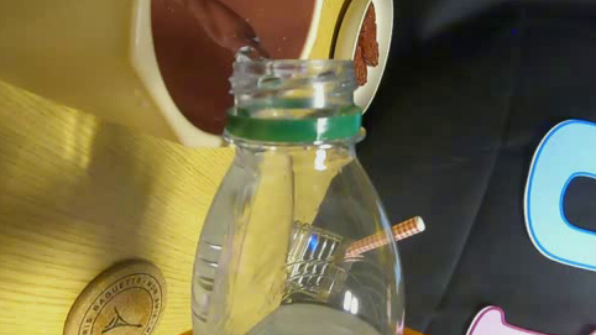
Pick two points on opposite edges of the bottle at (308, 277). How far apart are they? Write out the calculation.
Real span ≈ 5.1 cm
Edges: (194, 277), (400, 277)
Span in pixels = 400 - 194 = 206 px
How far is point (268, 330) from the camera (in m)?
0.09
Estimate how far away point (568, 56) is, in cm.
66.8
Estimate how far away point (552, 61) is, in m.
0.67
